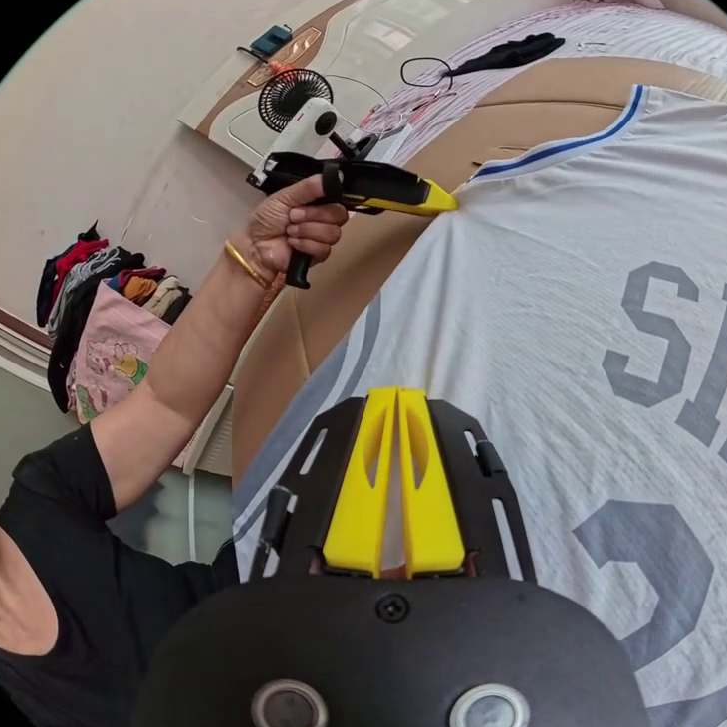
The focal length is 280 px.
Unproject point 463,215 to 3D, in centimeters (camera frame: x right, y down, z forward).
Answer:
(14.1, -22.1, 36.8)

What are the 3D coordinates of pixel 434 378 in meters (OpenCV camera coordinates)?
(0.076, 0.016, 0.292)

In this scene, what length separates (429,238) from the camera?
0.401 meters

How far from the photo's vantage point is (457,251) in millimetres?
349

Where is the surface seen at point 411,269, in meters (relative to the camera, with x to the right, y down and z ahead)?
(0.071, -0.143, 0.409)

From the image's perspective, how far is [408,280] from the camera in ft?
1.328

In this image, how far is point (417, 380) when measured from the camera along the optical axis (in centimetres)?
31.0

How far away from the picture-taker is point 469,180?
0.413 meters

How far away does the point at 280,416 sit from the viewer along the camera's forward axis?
0.565 m

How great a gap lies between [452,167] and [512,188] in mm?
230

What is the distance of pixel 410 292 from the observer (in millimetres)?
391

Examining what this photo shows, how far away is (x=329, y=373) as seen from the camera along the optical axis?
18.42 inches

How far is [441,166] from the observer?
20.55 inches
